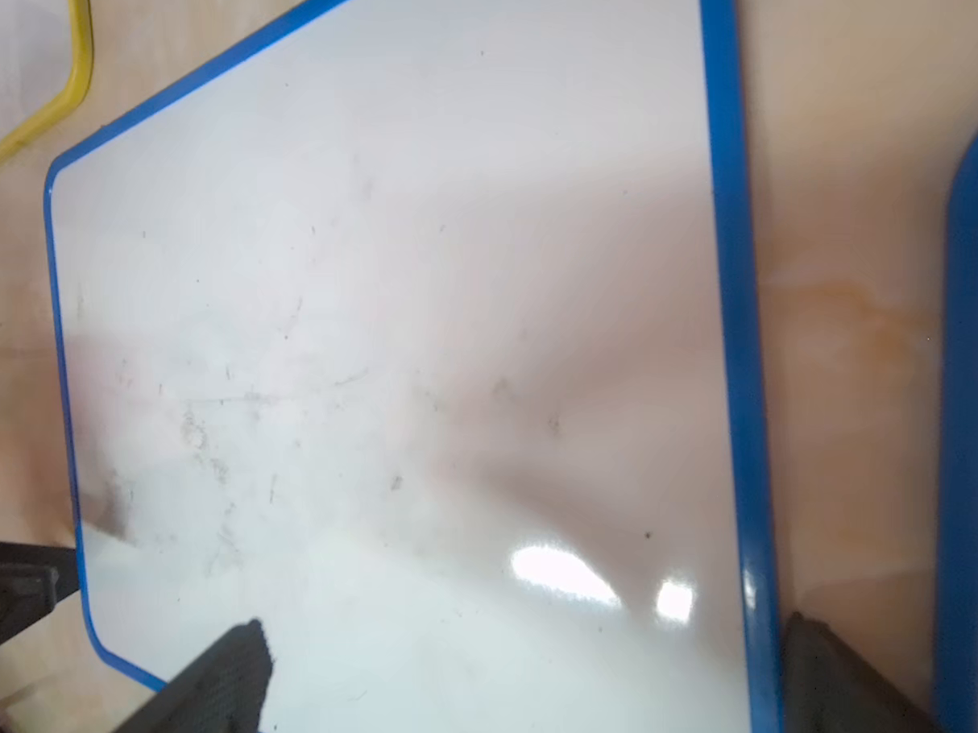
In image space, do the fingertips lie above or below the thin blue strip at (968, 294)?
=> below
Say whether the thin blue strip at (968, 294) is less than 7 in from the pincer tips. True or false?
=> true
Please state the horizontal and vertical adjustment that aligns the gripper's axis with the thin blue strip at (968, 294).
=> 6.7 cm right, 6.0 cm up
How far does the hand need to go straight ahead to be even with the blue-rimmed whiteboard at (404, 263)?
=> 6.7 cm
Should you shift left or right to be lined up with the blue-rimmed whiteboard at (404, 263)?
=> left
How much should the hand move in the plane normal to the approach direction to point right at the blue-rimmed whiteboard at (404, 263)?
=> 2.8 cm left, 4.7 cm up
